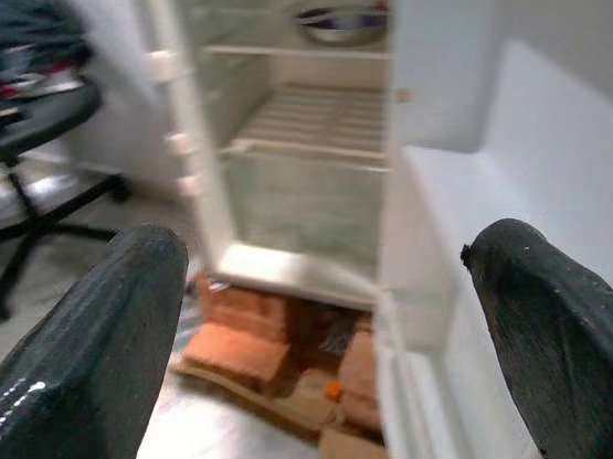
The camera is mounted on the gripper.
Q1. From the camera's viewpoint, is the surface at (x=308, y=359) closer in than the surface at (x=66, y=329)?
A1. No.

Q2. distance from camera to the surface at (x=312, y=358)? Report lengths in centimetres. Leave out the unit.
A2. 97.9

Q3. what is distance of the surface at (x=422, y=321) to the camera
Report lengths in centimetres. Leave out the unit.
A3. 57.4

Q4. At what distance from the camera does the surface at (x=411, y=445) appear? Report lengths in centimetres. Leave out the unit.
A4. 49.6

Q5. Quick check: how far is the surface at (x=308, y=359) from the surface at (x=161, y=75)? Report lengths in centimetres. Leave out the unit.
A5. 64.4

Q6. So how far away from us is the surface at (x=358, y=417) in this picture? Report lengths in centimetres. Leave out the unit.
A6. 80.7

Q7. How far off is the surface at (x=161, y=75) from whoever took this picture? Report lengths in centimetres. Leave out the unit.
A7. 63.5

